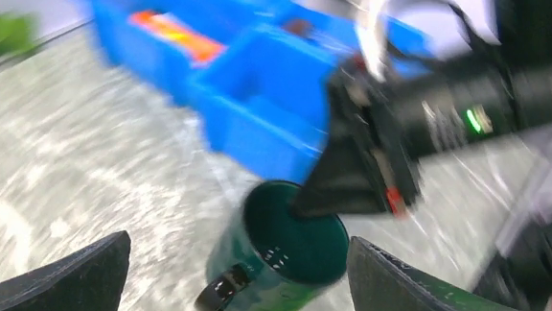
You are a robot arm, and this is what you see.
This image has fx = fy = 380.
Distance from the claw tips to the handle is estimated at 9.1 centimetres.
